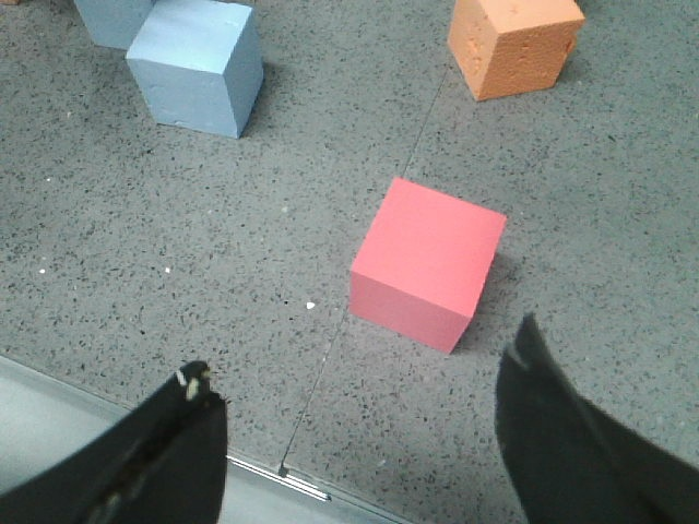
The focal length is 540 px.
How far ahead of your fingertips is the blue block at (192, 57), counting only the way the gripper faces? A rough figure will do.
approximately 24cm
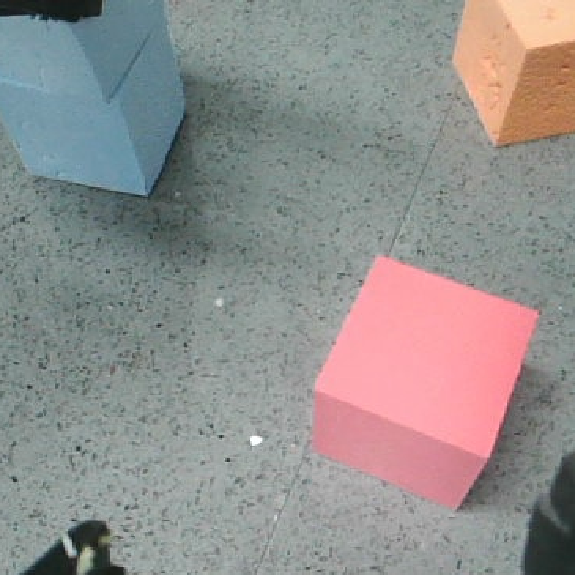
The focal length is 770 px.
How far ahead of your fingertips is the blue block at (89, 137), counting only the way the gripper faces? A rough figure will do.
approximately 26cm
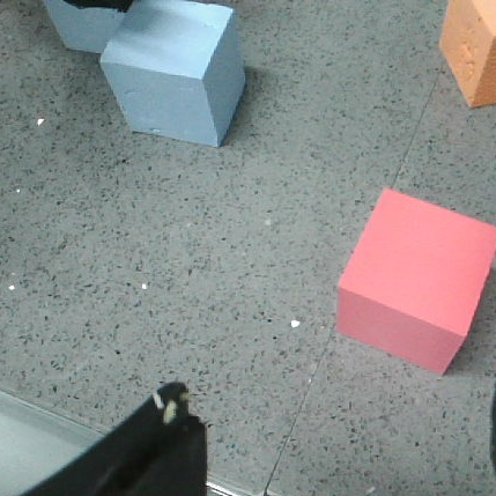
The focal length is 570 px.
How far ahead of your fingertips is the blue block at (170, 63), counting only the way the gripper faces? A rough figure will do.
approximately 24cm
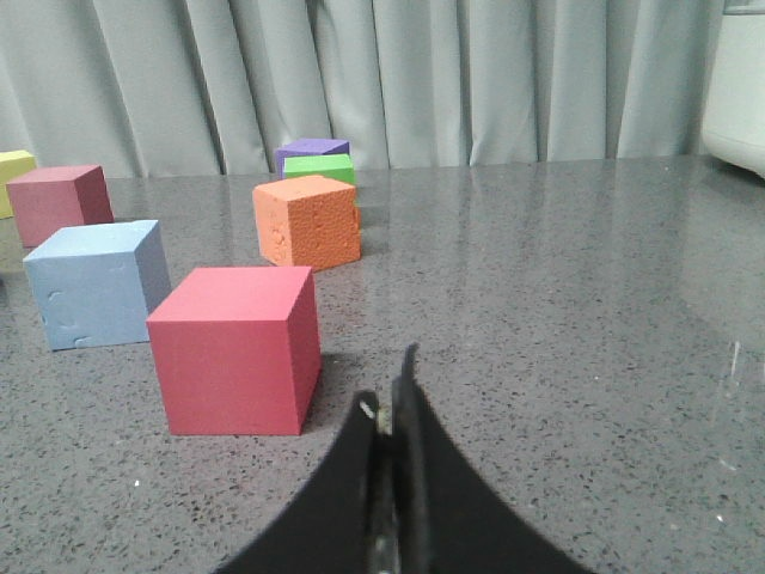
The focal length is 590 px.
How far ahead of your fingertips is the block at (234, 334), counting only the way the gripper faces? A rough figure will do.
approximately 13cm
